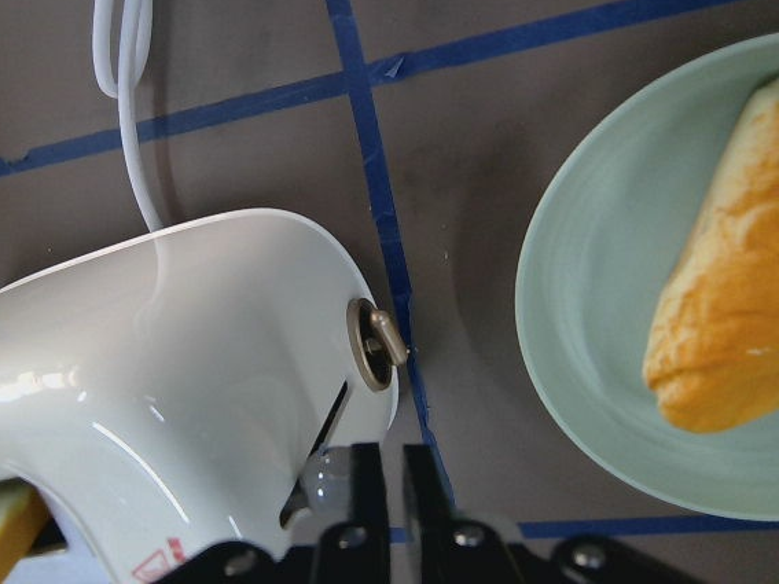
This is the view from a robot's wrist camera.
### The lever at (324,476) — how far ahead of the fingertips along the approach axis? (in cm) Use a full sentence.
Moving straight along its axis, the tool tip reaches the level of the lever at (324,476) after 1.3 cm.

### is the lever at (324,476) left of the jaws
Yes.

